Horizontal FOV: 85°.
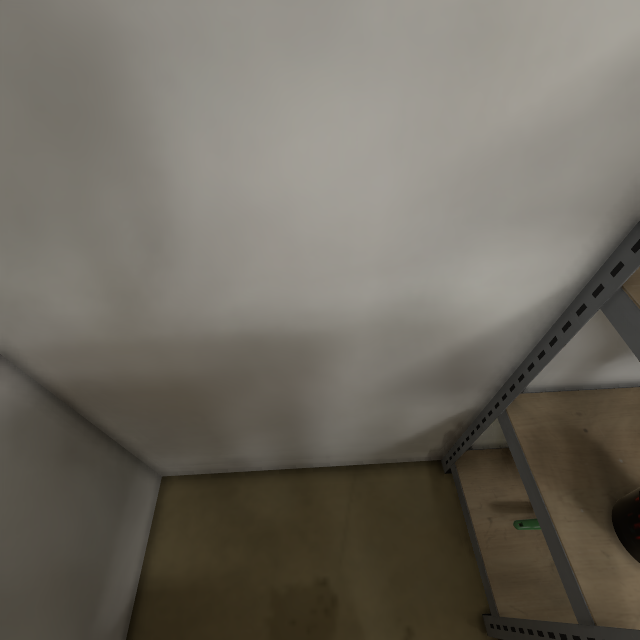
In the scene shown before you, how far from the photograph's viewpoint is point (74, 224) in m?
0.36

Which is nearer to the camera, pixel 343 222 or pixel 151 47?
pixel 151 47

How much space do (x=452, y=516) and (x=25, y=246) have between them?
1.11 meters

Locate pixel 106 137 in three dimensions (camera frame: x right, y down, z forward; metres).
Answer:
(-0.182, -0.156, 0.295)

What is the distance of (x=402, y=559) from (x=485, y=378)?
1.894 feet

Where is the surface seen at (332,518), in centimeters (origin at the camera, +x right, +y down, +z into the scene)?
(3.5, 55.6, 96.9)

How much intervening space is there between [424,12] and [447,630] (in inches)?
44.72

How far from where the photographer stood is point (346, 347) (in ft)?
1.84

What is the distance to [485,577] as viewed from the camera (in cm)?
81.1

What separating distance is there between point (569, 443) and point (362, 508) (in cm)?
57.1

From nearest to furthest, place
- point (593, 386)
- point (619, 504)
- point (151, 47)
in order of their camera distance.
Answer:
point (151, 47) < point (619, 504) < point (593, 386)

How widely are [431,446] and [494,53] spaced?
91.1 cm

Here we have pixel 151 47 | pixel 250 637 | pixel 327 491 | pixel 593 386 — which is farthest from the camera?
pixel 327 491

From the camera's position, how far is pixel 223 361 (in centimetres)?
57.4

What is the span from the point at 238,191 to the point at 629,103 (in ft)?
1.16

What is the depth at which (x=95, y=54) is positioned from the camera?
0.25 m

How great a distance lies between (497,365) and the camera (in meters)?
0.63

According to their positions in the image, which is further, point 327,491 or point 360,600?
point 327,491

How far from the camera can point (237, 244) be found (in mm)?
390

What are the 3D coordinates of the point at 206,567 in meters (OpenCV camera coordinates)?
(-0.296, 0.645, 0.902)

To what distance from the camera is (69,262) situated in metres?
0.40

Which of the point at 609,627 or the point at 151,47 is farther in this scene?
the point at 609,627

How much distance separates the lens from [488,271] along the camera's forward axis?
44.4 cm
